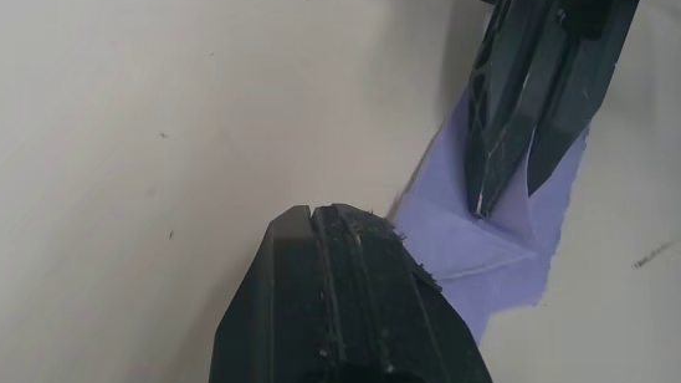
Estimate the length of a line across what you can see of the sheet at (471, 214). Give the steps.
Physical span ~ 4.4 cm
Edges: (402, 192), (558, 243)
Span in pixels = sqrt((558 - 402)**2 + (243 - 192)**2) = 164 px
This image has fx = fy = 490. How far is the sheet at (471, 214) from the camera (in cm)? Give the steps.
Distance = focal length * physical span / span in pixels = 490 * 4.4 / 164 = 13.1 cm
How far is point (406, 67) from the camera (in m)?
0.154
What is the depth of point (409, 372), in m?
0.056
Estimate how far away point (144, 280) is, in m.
0.116
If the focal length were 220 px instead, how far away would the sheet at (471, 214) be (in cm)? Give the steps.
Distance = focal length * physical span / span in pixels = 220 * 4.4 / 164 = 5.9 cm
